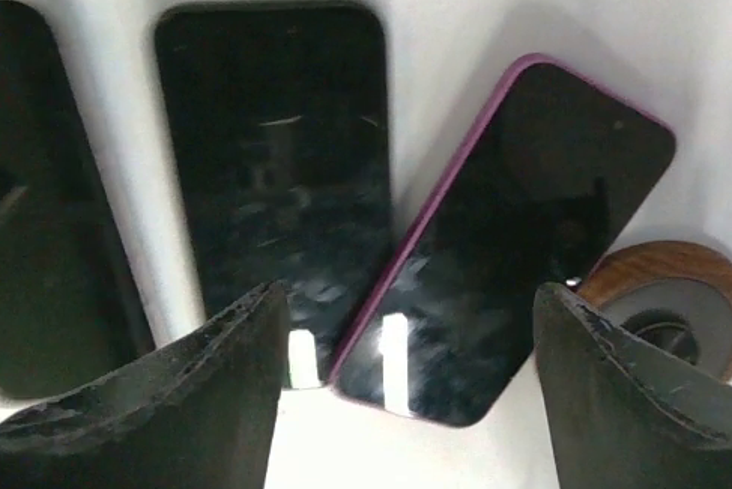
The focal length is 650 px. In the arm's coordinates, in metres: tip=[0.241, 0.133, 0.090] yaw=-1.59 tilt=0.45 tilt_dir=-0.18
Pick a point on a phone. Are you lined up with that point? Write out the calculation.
Phone: at (564, 157)
Spot straight below the gripper: (393, 174)
Gap right in the image ≈ 0.058 m
Gap up in the image ≈ 0.004 m
Image right, in the arm's axes = (cos(yaw), sin(yaw)) = (cos(-1.59), sin(-1.59)) = (-0.019, -1.000)
Image up, in the arm's axes = (-sin(yaw), cos(yaw)) = (1.000, -0.019)
Move = gap right * image right + gap up * image up = 0.058 * (-0.019, -1.000) + 0.004 * (1.000, -0.019) = (0.003, -0.058) m
Target = tip + move = (0.241, 0.133) + (0.003, -0.058) = (0.244, 0.075) m
Length of the move = sqrt(0.003^2 + (-0.058)^2) = 0.058 m
Lined up (within 0.02 m)? 0.058 >= 0.02, so no
